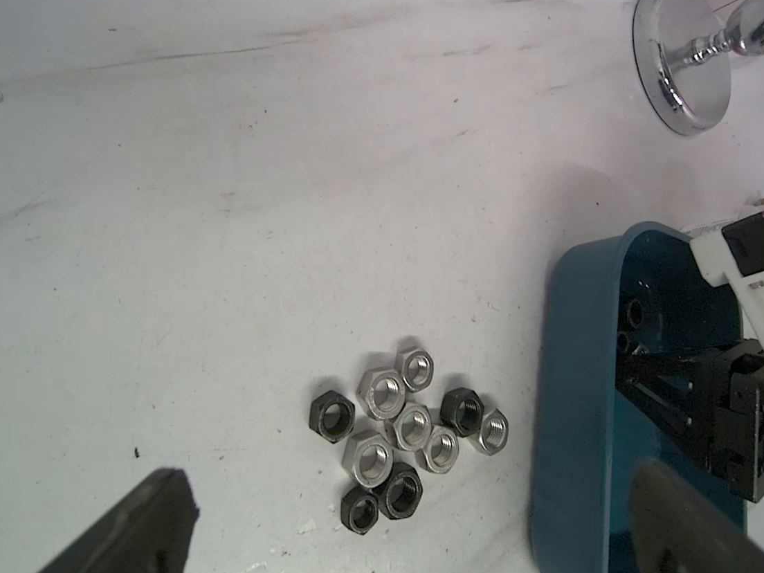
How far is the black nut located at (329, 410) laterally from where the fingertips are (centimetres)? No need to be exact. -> 3 centimetres to the left.
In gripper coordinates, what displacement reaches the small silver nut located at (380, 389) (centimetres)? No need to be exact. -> 1 centimetre to the left / 11 centimetres down / 13 centimetres forward.
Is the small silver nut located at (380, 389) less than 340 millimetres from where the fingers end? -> Yes.
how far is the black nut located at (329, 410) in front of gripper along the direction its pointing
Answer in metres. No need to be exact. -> About 0.12 metres.
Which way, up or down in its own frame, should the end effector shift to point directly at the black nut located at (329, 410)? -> In the gripper frame, the vertical direction toward the black nut located at (329, 410) is down.
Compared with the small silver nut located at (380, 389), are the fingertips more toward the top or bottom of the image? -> The fingertips are nearer the bottom of the image than the small silver nut located at (380, 389).
